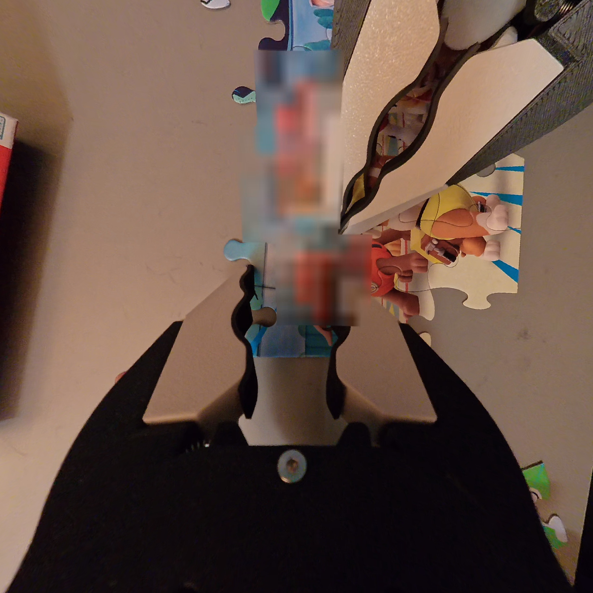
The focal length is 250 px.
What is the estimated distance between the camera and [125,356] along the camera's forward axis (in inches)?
5.93

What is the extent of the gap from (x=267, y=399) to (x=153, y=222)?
0.129 meters

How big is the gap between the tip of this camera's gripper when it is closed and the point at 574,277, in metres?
0.185

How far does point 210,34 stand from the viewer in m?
0.152

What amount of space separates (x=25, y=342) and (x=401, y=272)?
232 mm

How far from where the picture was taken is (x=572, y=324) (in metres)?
0.165

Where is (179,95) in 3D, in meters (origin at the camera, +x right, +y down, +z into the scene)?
(-0.071, -0.122, 0.151)

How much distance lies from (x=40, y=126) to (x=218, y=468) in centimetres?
21.5

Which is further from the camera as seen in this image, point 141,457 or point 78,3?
point 78,3

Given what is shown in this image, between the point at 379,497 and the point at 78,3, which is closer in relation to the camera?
the point at 379,497

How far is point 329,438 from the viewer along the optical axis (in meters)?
0.158

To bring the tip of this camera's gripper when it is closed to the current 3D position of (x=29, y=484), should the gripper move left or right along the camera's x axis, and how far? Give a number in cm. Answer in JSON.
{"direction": "left", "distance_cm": 15.9}

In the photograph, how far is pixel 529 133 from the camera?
0.278 ft

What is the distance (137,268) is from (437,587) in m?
0.174

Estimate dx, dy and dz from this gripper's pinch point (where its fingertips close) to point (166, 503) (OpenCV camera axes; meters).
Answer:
(-0.024, 0.052, -0.108)

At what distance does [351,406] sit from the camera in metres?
0.070

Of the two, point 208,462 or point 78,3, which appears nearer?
point 208,462

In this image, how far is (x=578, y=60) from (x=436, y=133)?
37 millimetres

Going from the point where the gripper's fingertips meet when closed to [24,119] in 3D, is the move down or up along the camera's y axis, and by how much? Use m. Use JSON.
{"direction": "up", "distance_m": 0.090}

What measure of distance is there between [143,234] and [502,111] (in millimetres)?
177

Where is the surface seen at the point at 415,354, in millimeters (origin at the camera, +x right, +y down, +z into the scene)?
(39, 19, 81)

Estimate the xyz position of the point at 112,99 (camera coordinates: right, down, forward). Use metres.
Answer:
(-0.110, -0.118, 0.149)

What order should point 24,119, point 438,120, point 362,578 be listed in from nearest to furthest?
point 362,578
point 438,120
point 24,119

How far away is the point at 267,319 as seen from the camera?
0.155 m

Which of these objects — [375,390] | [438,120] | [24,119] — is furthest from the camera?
[24,119]

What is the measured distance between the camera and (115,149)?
0.149m

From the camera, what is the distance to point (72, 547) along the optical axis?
42mm
